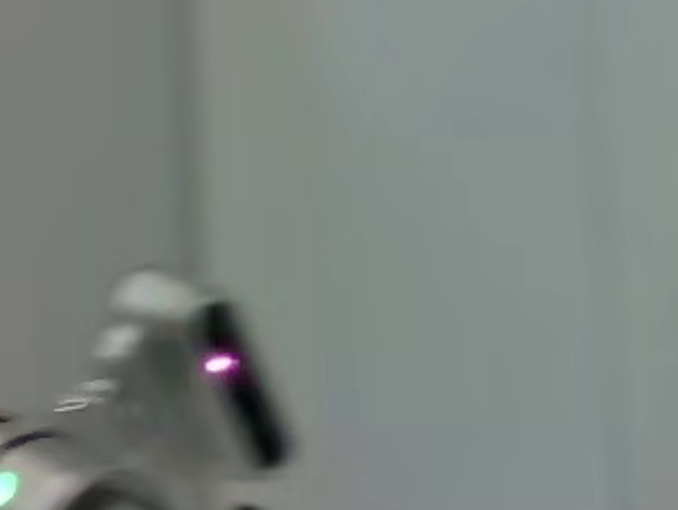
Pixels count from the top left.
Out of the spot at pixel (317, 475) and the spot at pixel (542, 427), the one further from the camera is the spot at pixel (317, 475).
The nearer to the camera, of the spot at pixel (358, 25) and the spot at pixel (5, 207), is the spot at pixel (358, 25).
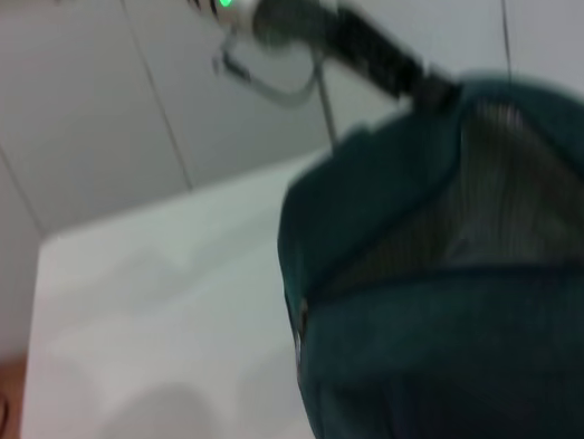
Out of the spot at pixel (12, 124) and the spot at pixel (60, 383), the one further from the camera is the spot at pixel (12, 124).
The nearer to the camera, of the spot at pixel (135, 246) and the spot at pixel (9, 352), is the spot at pixel (135, 246).
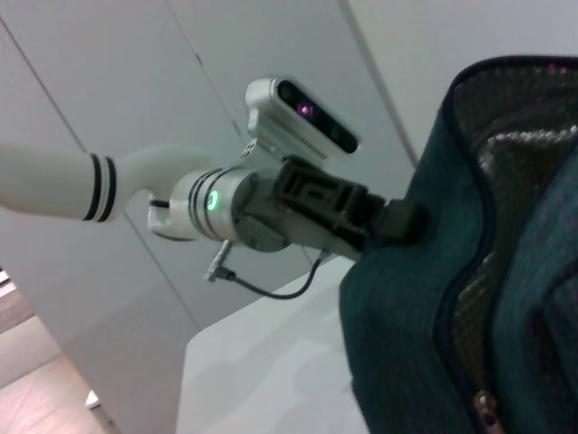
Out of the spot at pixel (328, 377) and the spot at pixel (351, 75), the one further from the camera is the spot at pixel (351, 75).
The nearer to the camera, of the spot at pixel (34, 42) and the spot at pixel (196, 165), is the spot at pixel (196, 165).
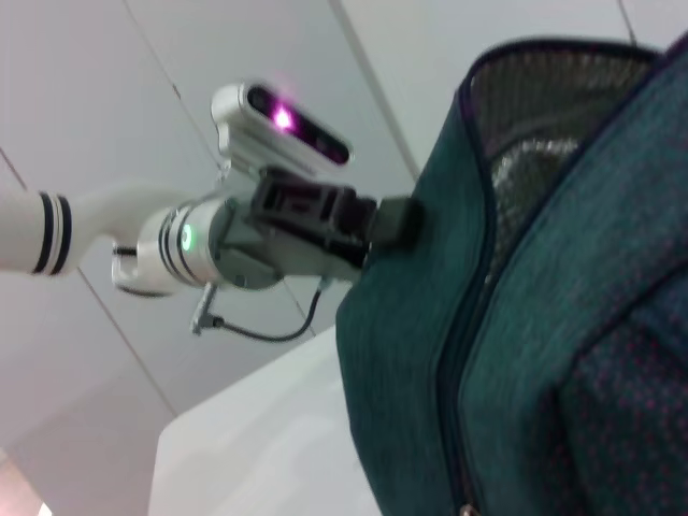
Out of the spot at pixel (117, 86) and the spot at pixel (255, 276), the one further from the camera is the spot at pixel (117, 86).
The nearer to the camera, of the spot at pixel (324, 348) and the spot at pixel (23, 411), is the spot at pixel (324, 348).
